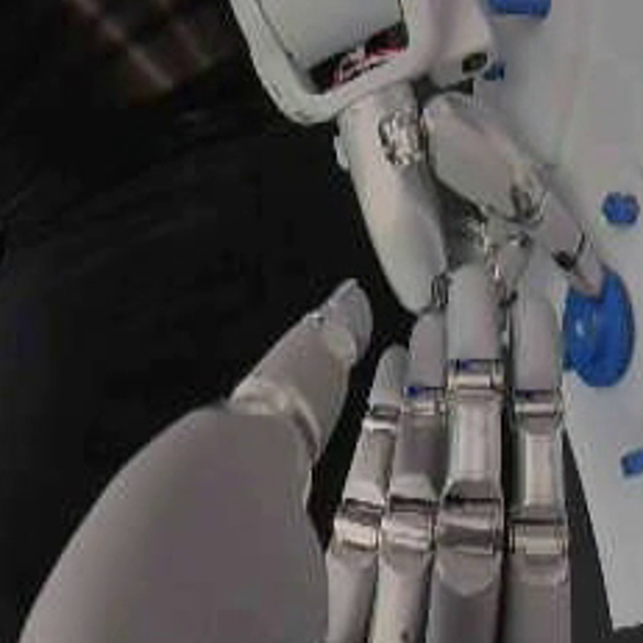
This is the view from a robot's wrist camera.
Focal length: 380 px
In this image, the spot at column 151, row 235 is behind the wheel at column 597, row 329 by roughly 90 centimetres.
The range from the camera to the spot at column 187, row 354 is 83 centimetres.
From where the picture was taken, the spot at column 165, row 399 is about 78 centimetres away.
